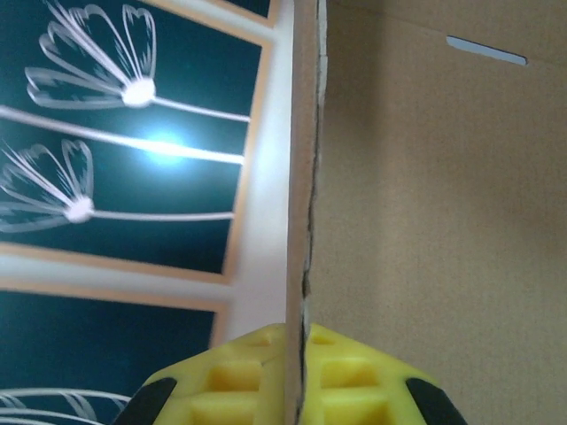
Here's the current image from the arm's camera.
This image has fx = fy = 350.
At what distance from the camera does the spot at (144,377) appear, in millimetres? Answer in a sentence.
From the look of it, the spot at (144,377) is 373 mm from the camera.
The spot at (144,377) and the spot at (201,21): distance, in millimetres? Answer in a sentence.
The distance from the spot at (144,377) to the spot at (201,21) is 430 mm.
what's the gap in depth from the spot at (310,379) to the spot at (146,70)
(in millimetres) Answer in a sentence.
Measured from the camera, the spot at (146,70) sits behind the spot at (310,379) by 348 mm.
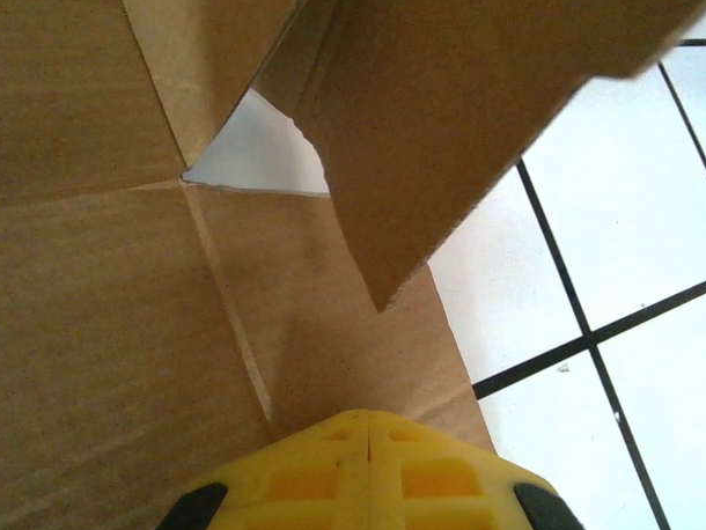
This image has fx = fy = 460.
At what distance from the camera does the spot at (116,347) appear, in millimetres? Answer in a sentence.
From the look of it, the spot at (116,347) is 84 mm from the camera.
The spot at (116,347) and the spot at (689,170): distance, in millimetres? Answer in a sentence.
The distance from the spot at (116,347) to the spot at (689,170) is 203 mm.
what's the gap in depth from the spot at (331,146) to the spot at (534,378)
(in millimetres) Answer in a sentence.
Measured from the camera, the spot at (534,378) sits behind the spot at (331,146) by 32 mm.
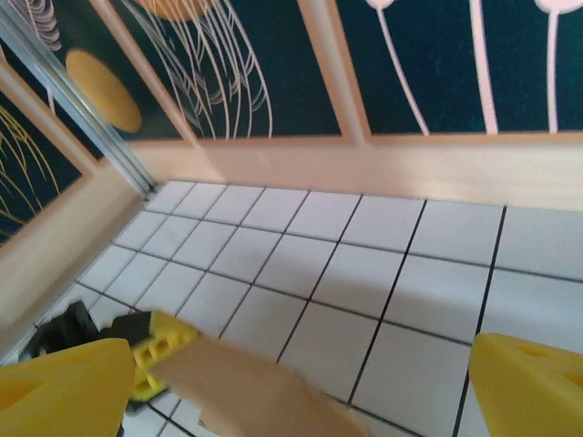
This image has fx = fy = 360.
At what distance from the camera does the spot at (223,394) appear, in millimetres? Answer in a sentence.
From the look of it, the spot at (223,394) is 214 mm from the camera.
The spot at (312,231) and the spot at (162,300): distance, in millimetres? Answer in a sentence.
The distance from the spot at (312,231) to the spot at (162,300) is 268 mm.
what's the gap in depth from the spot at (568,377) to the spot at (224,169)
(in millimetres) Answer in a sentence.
Measured from the camera, the spot at (224,169) sits behind the spot at (568,377) by 650 mm.
